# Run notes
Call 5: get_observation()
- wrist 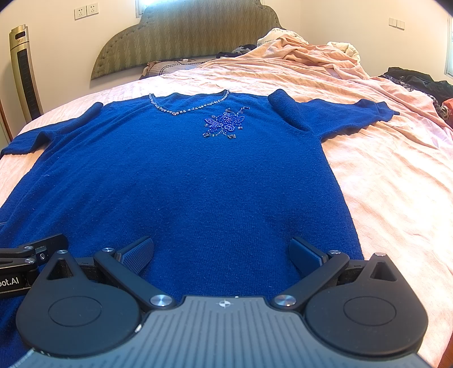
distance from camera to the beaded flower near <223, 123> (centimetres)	29.5
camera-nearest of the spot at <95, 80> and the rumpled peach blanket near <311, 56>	rumpled peach blanket near <311, 56>
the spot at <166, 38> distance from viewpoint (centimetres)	118.8
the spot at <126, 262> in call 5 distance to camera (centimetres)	8.6
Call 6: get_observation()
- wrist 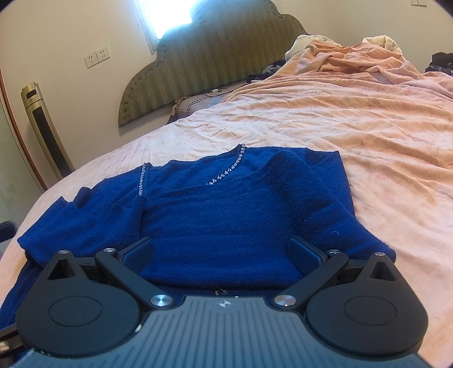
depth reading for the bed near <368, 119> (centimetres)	27.0
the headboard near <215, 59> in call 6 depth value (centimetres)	129.5
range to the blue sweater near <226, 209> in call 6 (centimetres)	19.2
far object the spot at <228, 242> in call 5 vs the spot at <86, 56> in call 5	spot at <86, 56> in call 5
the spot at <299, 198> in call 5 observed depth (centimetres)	17.2
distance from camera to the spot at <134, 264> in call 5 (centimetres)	9.9
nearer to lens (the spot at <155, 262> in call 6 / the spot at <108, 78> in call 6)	spot at <155, 262> in call 6
